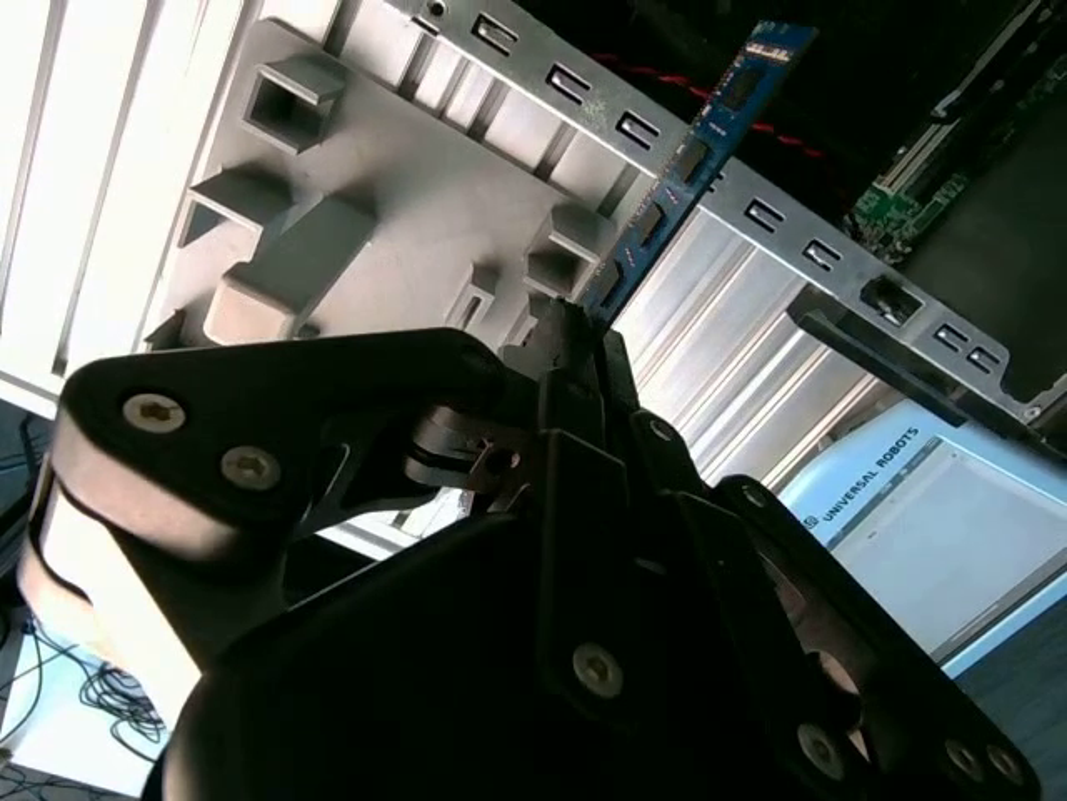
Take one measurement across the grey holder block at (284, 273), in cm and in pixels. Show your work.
Physical size ~ 2.9 cm
Edge pixels: (259, 253), (319, 301)
Size in pixels = sqrt((319 - 259)**2 + (301 - 253)**2) = 77 px
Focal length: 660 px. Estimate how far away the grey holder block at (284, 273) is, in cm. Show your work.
Depth = focal length * physical size / size in pixels = 660 * 2.9 / 77 = 24.9 cm
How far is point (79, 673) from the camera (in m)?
1.632
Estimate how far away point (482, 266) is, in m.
0.366
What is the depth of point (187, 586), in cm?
7.1
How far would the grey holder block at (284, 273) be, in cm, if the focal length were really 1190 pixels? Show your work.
Depth = focal length * physical size / size in pixels = 1190 * 2.9 / 77 = 44.8 cm
